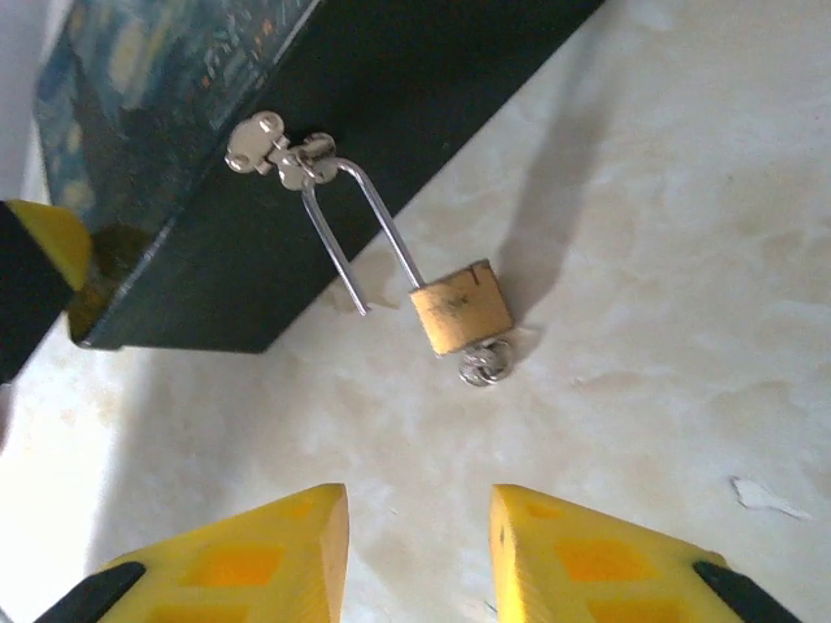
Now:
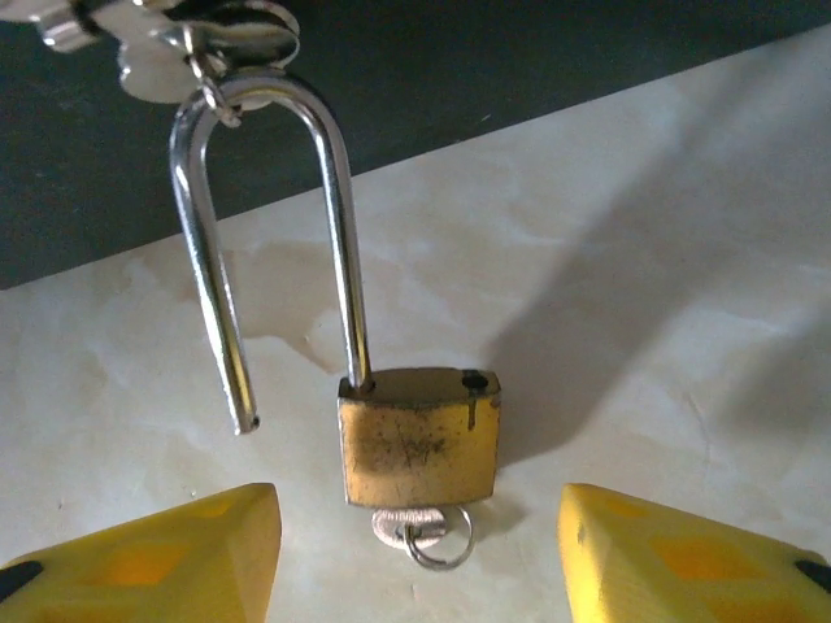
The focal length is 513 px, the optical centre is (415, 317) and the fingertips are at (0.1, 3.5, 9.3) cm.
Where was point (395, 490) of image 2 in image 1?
[455, 335]
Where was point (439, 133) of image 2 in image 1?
[425, 167]
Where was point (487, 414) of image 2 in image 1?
[483, 274]
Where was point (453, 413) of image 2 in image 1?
[464, 277]
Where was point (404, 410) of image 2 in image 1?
[439, 284]
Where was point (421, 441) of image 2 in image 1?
[454, 299]
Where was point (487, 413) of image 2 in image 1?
[483, 273]
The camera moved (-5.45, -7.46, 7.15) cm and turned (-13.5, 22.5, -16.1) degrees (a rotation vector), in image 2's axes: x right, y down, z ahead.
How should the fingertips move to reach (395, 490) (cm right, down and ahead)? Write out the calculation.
In image 1: (455, 335)
Lens distortion: small
Corrected for the turn = (455, 335) rotated by (13.5, -22.5, 16.1) degrees = (259, 192)
Disparity in y = 192 - 490 = -298 px
Pixels from centre = 192 - 317 = -125 px
Depth = (focal length * move down - pixels from centre * move ahead) / disparity = (513 * (-7.46) - (-125) * 7.15) / (-298) = (-3826.98 - (-893.75)) / (-298) = -2933.23 / (-298) = 9.8 cm
Right of the camera = (x - centre x) * depth / focal length = (395 - 415) * 9.8 / 513 = -0.4 cm
Down from the camera = (y - centre y) * depth / focal length = (490 - 317) * 9.8 / 513 = 3.3 cm
From the fingertips = (right, down, depth) - fingertips = (-0.4, 3.3, 9.8) - (0.1, 3.5, 9.3) = (-0.5, -0.2, 0.5) cm
Would closing now pinch that exact spot? maybe
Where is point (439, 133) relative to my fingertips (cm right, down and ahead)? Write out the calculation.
In image 1: (425, 167)
Lens distortion: small
Corrected for the turn = (425, 167) rotated by (13.5, -22.5, 16.1) degrees = (275, -11)
Disparity in x = 275 - 439 = -164 px
Pixels from centre = 275 - 415 = -140 px
Depth = (focal length * move right - pixels from centre * move ahead) / disparity = (513 * (-5.45) - (-140) * 7.15) / (-164) = (-2795.85 - (-1001)) / (-164) = -1794.85 / (-164) = 10.9 cm
Right of the camera = (x - centre x) * depth / focal length = (439 - 415) * 10.9 / 513 = 0.5 cm
Down from the camera = (y - centre y) * depth / focal length = (133 - 317) * 10.9 / 513 = -3.9 cm
From the fingertips = (right, down, depth) - fingertips = (0.5, -3.9, 10.9) - (0.1, 3.5, 9.3) = (0.4, -7.4, 1.6) cm
Would closing now pinch that exact spot? no
